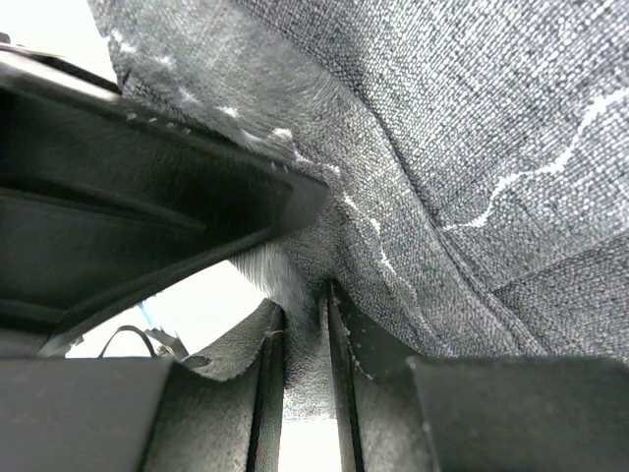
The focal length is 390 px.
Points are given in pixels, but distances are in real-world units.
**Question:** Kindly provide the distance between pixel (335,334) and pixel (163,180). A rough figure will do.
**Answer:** Roughly 0.06 m

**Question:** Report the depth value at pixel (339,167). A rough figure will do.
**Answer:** Roughly 0.12 m

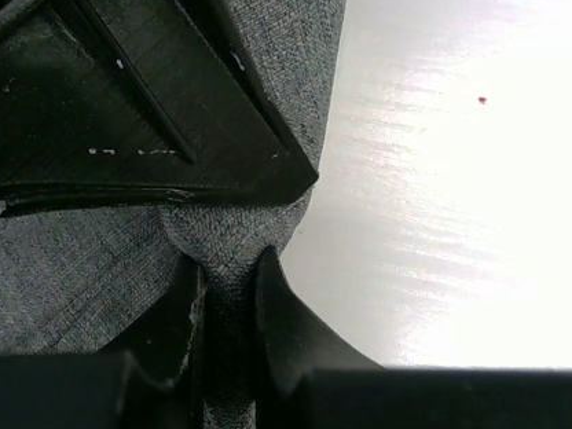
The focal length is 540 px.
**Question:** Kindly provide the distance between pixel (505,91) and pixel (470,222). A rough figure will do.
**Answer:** Roughly 0.04 m

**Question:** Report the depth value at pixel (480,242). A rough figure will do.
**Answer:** Roughly 0.15 m

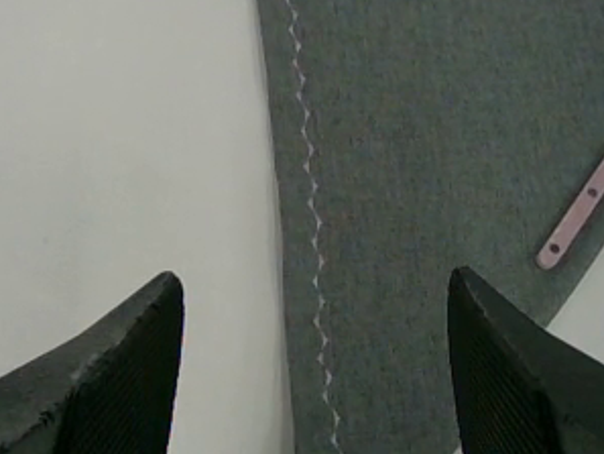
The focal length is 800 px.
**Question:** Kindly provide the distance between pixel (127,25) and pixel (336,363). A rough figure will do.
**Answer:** Roughly 0.24 m

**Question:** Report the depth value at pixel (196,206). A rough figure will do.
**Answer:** Roughly 0.46 m

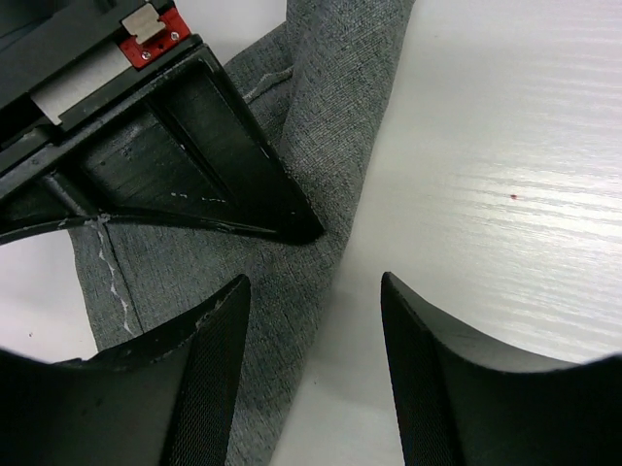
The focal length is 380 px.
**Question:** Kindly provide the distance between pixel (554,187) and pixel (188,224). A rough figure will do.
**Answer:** Roughly 0.14 m

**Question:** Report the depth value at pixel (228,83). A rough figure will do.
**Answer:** Roughly 0.12 m

